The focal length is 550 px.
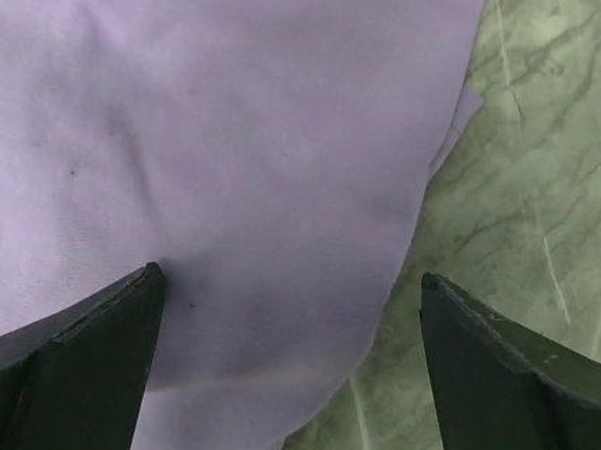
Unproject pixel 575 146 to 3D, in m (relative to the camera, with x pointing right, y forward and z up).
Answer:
(0.094, 0.184, 0.027)

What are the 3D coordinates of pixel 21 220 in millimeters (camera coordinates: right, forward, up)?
(-83, 162, 1)

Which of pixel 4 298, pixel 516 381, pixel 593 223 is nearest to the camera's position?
pixel 516 381

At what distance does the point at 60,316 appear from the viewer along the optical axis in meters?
0.107

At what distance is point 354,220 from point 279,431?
70 millimetres

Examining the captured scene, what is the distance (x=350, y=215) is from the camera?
17.9cm

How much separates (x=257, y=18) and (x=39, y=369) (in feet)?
0.431

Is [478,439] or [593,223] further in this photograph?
[593,223]

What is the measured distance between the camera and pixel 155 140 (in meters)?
0.169

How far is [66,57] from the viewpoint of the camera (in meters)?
0.167

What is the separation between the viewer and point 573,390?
0.074 m

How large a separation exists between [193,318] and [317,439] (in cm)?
6.0

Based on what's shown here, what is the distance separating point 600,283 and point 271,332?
4.51 inches

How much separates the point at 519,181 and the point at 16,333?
0.508 feet

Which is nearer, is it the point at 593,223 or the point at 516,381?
the point at 516,381

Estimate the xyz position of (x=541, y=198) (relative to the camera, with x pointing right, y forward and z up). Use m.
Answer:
(0.082, 0.184, 0.009)

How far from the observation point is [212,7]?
0.578ft

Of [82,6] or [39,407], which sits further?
[82,6]

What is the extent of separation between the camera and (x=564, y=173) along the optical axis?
0.184 metres

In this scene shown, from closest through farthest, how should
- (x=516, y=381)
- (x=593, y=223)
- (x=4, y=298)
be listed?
(x=516, y=381), (x=4, y=298), (x=593, y=223)

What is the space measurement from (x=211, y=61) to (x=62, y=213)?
2.61 inches

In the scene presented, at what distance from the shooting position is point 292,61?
0.178m

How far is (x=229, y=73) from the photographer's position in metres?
0.177
